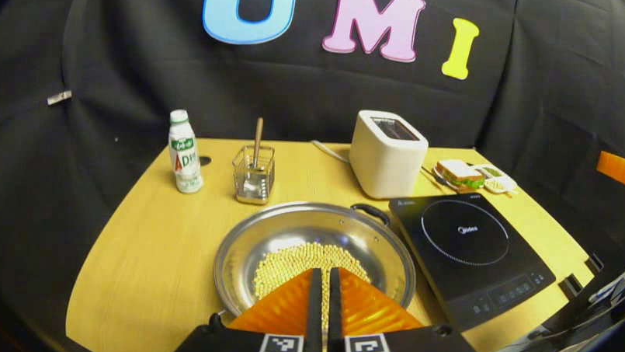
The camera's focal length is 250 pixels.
Question: In the actual world, point (x=319, y=39) is how far from point (x=276, y=137) in meters?
Answer: I'd say 0.424 m.

Question: What's the z-distance of point (x=276, y=137) from the camera in meters?
Answer: 0.885 m.

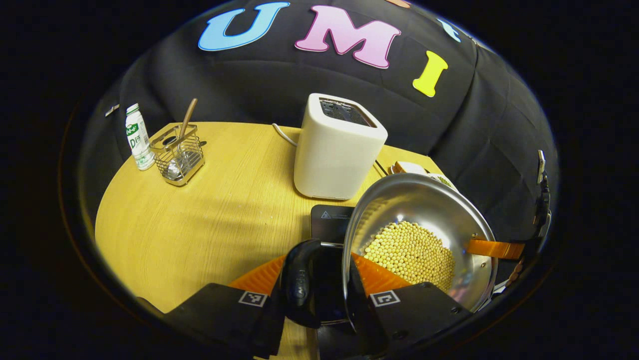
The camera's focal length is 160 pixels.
Question: In the actual world, point (x=422, y=215) is how far from point (x=344, y=144) in meters?
Answer: I'd say 0.181 m.

Question: What's the z-distance of point (x=302, y=188) from the camera in meters?
Answer: 0.284 m.

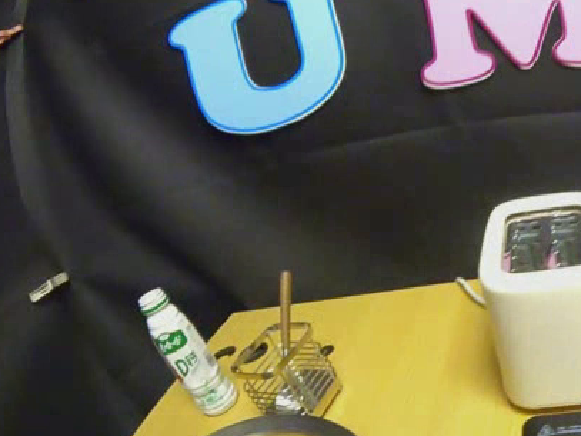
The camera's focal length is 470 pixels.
Question: In the actual world, point (x=261, y=126) is how far from point (x=233, y=22) in meters?
Answer: I'd say 0.232 m.

Question: What's the z-distance of point (x=261, y=126) from the camera in meters?
Answer: 0.822 m.

